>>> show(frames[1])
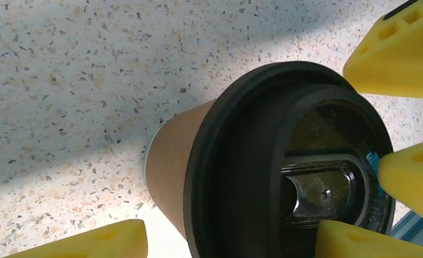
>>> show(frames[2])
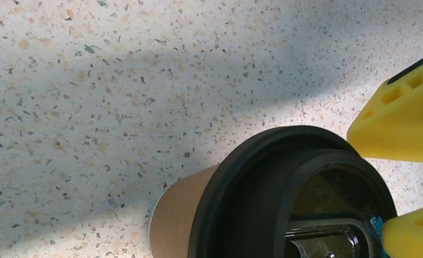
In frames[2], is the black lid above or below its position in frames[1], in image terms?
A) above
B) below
B
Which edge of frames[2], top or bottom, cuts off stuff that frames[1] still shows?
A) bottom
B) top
A
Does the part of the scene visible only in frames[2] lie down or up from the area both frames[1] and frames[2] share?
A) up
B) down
A
